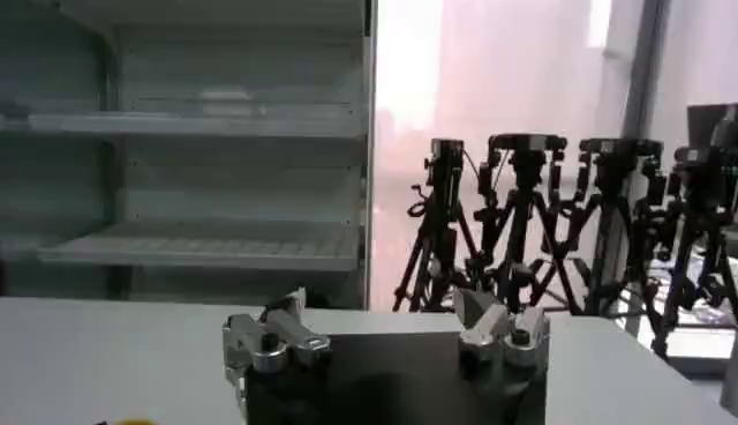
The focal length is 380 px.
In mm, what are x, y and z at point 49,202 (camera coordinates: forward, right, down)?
(1329, -1143, -60)

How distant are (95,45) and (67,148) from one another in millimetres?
362

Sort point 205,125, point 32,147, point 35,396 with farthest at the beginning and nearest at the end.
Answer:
point 32,147 > point 205,125 > point 35,396

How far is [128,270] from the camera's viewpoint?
1439 mm

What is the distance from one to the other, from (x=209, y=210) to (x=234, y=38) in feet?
2.020

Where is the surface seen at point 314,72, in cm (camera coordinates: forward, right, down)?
(134.5, -20.9, -51.9)

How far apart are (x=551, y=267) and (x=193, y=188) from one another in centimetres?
133.1

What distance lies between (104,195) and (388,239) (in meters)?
1.038

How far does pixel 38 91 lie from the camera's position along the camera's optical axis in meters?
1.300

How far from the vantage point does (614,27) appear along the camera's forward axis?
4.884 ft

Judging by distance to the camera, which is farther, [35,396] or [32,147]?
[32,147]

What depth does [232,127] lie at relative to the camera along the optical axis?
0.991 metres

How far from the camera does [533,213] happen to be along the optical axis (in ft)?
4.216

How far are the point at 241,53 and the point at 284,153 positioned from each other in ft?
1.223

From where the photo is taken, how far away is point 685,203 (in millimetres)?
1206

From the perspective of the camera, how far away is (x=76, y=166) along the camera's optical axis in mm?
1294

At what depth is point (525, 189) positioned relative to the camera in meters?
1.194

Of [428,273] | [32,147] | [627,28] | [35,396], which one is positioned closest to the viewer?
[35,396]

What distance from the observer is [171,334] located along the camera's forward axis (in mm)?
532

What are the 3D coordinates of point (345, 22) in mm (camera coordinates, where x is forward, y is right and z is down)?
(1209, -90, -626)

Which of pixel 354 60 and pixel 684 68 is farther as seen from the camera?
pixel 684 68

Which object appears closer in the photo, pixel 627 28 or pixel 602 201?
pixel 602 201

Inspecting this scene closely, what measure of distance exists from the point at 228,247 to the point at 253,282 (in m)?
0.334
